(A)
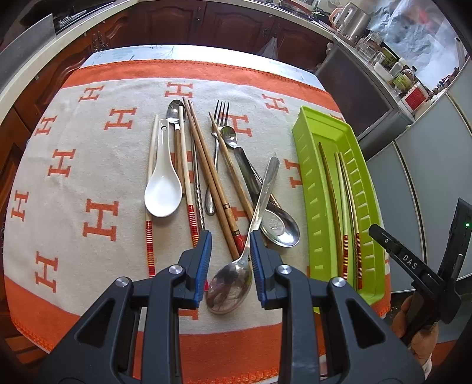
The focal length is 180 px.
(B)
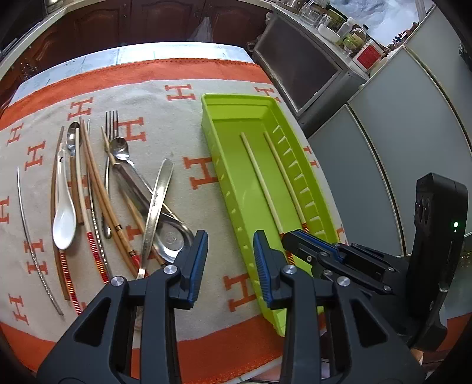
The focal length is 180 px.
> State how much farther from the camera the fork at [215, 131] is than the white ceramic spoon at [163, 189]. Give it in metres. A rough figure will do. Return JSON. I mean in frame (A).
{"answer_m": 0.05}
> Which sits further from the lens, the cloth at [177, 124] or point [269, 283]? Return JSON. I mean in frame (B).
{"answer": "cloth at [177, 124]"}
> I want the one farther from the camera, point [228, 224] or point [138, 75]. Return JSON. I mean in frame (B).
{"answer": "point [138, 75]"}
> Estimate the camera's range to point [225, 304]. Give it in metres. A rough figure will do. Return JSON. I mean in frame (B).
{"answer_m": 0.17}
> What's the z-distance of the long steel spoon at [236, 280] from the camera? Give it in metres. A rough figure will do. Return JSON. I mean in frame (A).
{"answer_m": 0.16}
